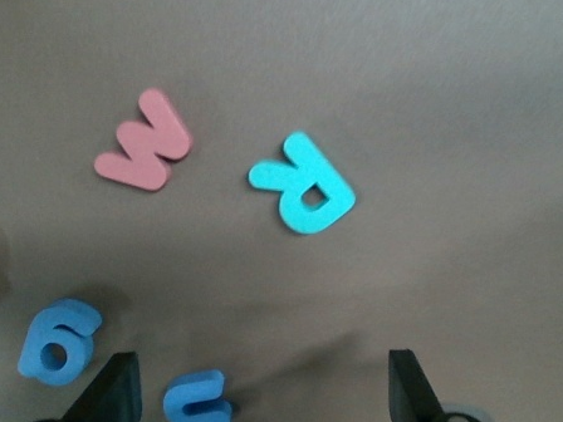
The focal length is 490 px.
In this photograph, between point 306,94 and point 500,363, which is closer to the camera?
point 306,94

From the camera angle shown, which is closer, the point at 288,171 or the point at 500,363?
the point at 288,171

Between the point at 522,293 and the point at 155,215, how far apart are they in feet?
0.474

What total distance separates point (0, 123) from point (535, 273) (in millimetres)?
209

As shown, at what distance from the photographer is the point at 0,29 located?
0.170m

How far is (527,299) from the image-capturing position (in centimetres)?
18.9

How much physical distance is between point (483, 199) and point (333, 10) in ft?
0.290

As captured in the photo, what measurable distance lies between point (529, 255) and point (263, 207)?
104mm

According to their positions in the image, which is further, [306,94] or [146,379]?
[146,379]

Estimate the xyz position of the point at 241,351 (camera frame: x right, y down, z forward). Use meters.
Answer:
(-0.015, 0.055, 0.195)

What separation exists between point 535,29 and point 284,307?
138 millimetres

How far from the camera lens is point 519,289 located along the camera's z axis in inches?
7.39

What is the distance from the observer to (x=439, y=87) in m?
0.171

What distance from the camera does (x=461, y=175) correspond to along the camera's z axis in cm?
17.8

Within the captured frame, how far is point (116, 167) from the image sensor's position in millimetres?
173

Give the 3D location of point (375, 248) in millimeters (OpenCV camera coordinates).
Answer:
(36, 14, 185)

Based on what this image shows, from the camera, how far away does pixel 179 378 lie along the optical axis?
0.197 metres

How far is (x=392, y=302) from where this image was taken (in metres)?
0.190

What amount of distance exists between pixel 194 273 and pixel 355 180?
71mm

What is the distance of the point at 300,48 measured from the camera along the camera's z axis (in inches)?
6.68

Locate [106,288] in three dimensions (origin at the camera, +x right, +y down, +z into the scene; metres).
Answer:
(-0.067, 0.030, 0.191)
